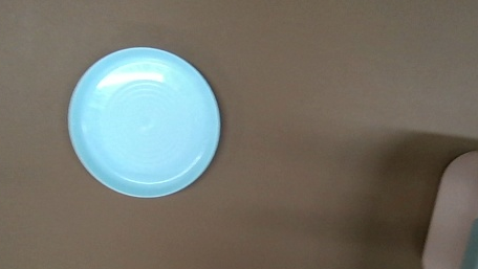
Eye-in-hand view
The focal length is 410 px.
width of the blue plate - 7.4 inches.
the blue plate camera range - 20.3 inches.
